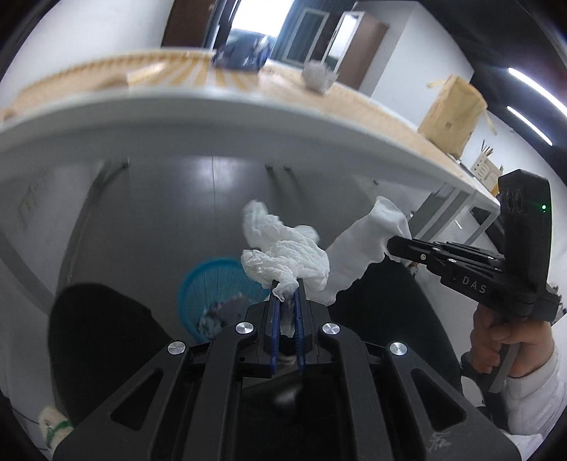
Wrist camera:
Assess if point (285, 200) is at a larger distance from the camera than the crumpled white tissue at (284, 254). yes
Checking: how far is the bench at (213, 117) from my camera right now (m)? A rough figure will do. 0.14 metres
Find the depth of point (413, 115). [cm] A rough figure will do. 234 centimetres
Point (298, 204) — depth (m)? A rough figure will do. 1.32 metres
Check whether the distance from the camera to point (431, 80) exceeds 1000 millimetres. yes
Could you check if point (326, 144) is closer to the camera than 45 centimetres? yes
